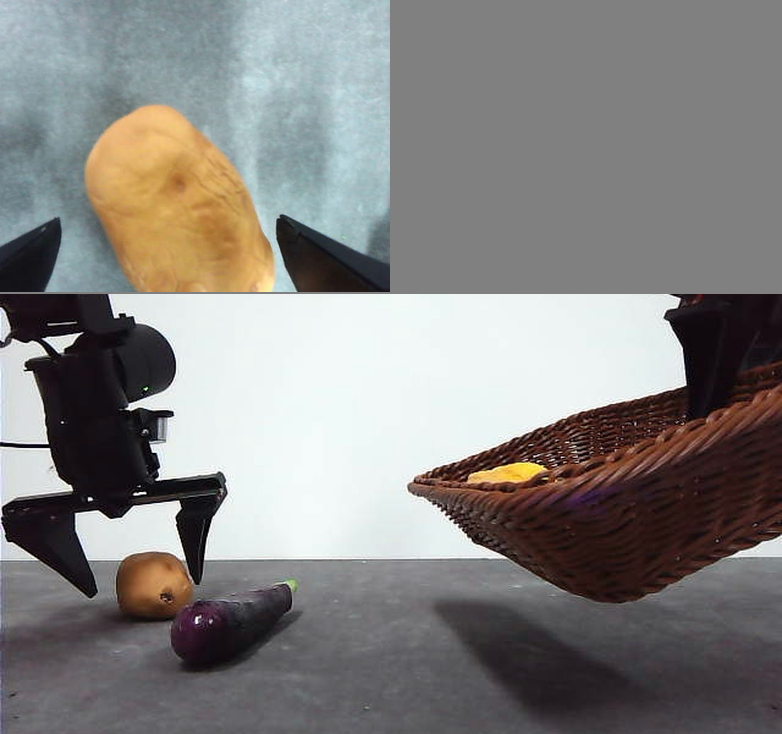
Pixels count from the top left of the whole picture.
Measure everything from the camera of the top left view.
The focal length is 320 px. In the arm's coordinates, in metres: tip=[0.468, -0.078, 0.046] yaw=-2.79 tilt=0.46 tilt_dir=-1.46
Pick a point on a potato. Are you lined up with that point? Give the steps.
Potato: pixel (179, 218)
Where the gripper would land: (170, 226)
Offset right in the image ≈ 0.000 m
Offset up in the image ≈ 0.006 m
Image right, in the arm's axes = (cos(yaw), sin(yaw)) = (cos(-2.79), sin(-2.79)) = (-0.939, -0.344)
Image up, in the arm's axes = (-sin(yaw), cos(yaw)) = (0.344, -0.939)
Move = offset right · image right + offset up · image up = 0.000 · (-0.939, -0.344) + 0.006 · (0.344, -0.939) = (0.002, -0.006) m
New position = tip + move = (0.468, -0.078) + (0.002, -0.006) = (0.470, -0.084) m
Distance to move = √(0.002² + (-0.006)²) = 0.006 m
Lined up (within 0.02 m)? 0.006 < 0.02, so yes
